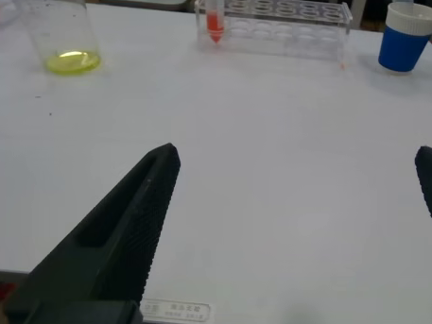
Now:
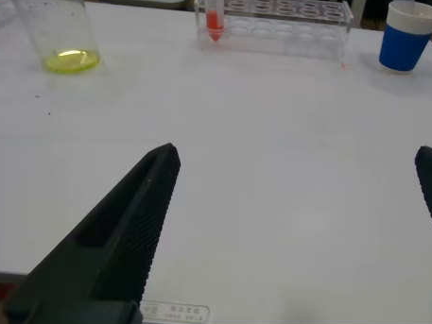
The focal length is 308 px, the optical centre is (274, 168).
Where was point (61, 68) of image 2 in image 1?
[62, 69]
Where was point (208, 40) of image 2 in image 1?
[208, 41]
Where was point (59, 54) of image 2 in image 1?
[60, 55]
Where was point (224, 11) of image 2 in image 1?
[224, 13]
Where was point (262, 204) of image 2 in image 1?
[262, 204]
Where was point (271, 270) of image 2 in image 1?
[271, 269]
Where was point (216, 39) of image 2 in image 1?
[216, 40]
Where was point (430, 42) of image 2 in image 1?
[429, 44]
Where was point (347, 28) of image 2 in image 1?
[346, 30]
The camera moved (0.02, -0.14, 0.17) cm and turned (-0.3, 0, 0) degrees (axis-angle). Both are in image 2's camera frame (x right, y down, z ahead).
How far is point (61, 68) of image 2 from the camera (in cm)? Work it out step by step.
Match in image 1: (62, 69)
Lens distortion: small
Without the rotation = (62, 69) rotated by (0.3, 0, 0) degrees = (62, 67)
Disparity in x = 62 - 61 = 1 px, too small to triangulate
Depth ≈ 40.9 cm
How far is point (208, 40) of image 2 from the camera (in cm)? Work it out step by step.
Match in image 1: (208, 41)
Lens distortion: small
Without the rotation = (208, 41) rotated by (0.3, 0, 0) degrees = (208, 39)
Disparity in y = 39 - 40 = -1 px, too small to triangulate
Depth ≈ 51.5 cm
